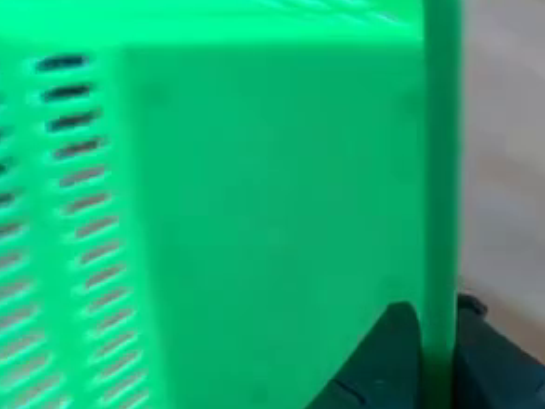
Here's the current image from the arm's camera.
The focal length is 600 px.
**Question:** how far behind the point at 108,75, depth-wise, is the point at 518,209? In mm, please. Tell me briefly.
**Answer:** It's 171mm deeper.

**Question:** What depth does the camera see the point at 131,45 at? In mm, please. Tell me briefly.
**Answer:** About 172mm.

**Question:** Please report the distance between the lens and the point at 252,131. In mm, please. Tell me briefly.
**Answer:** About 167mm from the camera.

**Question:** Give me the direct distance from the point at 108,75 to the point at 518,209. In mm, please. Tell me briefly.
**Answer:** My estimate is 258mm.

**Question:** Which sits further from the lens, the point at 365,38 or the point at 136,151? Tell me briefly.
**Answer:** The point at 136,151 is the more distant one.

**Question:** Depth of the point at 317,168 from the viewer? In mm, please. Tell me briefly.
**Answer:** It's roughly 164mm from the lens.

